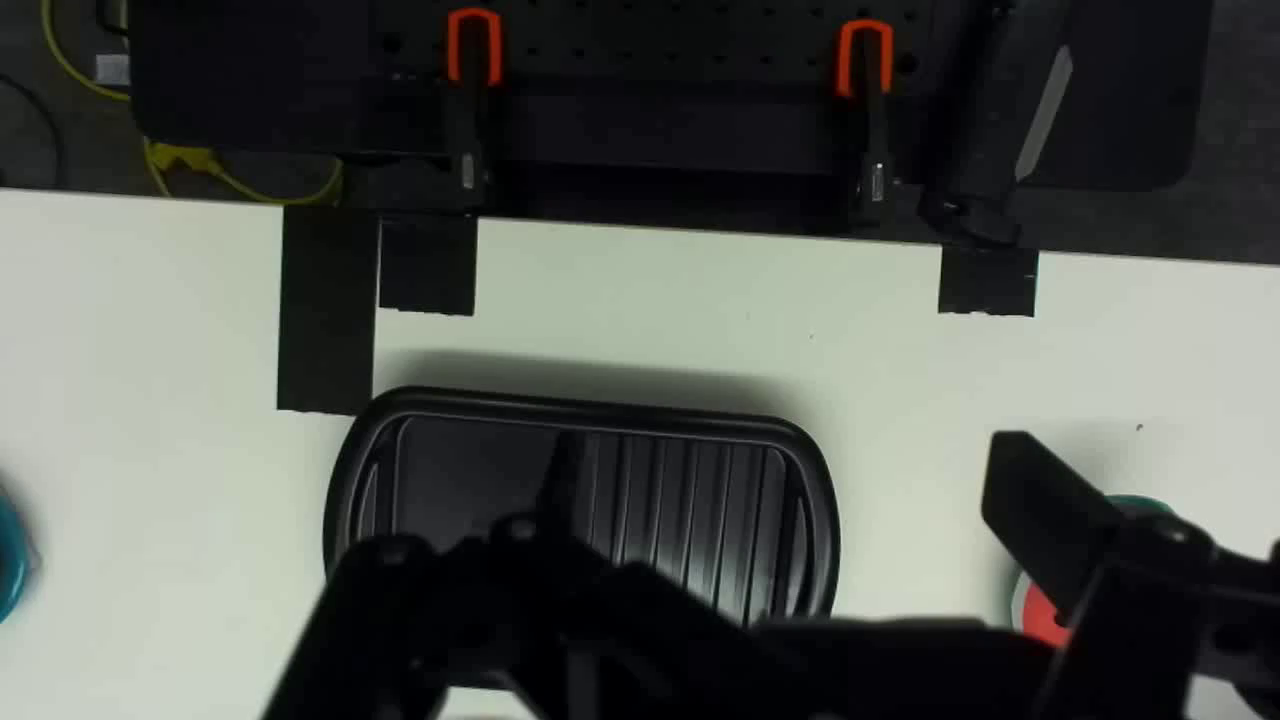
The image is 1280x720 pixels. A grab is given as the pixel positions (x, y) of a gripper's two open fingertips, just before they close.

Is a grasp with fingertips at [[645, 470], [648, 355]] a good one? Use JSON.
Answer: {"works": true}

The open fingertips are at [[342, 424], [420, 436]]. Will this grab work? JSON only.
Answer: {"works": true}

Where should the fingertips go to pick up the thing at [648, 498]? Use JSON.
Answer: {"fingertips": [[583, 546], [617, 382]]}

